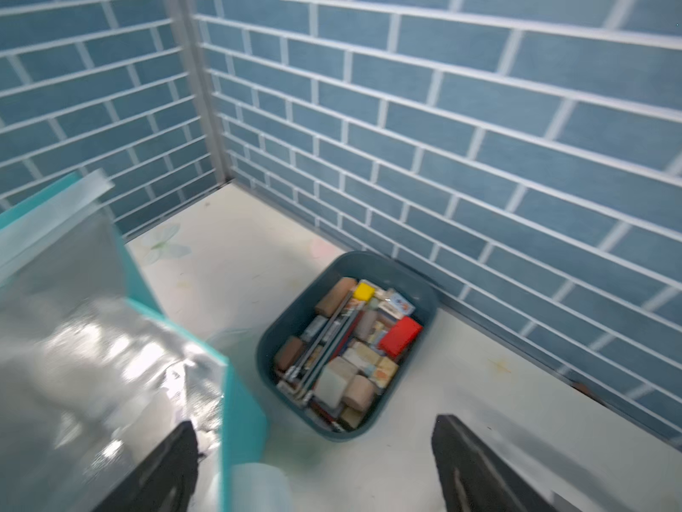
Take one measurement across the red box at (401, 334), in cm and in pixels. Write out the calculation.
Real size ≈ 6.3 cm
Endpoints: (385, 352), (414, 321)
Apparent size = sqrt((414 - 385)^2 + (352 - 321)^2) = 42 px
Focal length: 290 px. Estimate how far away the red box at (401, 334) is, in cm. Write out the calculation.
Depth = focal length * real size / apparent size = 290 * 6.3 / 42 = 43.5 cm
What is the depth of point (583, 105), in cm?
25.5
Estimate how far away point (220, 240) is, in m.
0.597
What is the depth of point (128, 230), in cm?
66.8
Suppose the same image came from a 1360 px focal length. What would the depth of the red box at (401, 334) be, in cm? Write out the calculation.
Depth = focal length * real size / apparent size = 1360 * 6.3 / 42 = 204.0 cm
